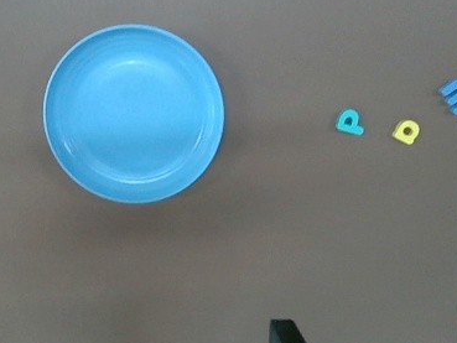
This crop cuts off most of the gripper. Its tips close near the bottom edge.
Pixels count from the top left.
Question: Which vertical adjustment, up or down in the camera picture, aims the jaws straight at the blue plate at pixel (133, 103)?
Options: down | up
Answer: up

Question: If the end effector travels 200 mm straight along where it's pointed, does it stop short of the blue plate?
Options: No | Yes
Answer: Yes

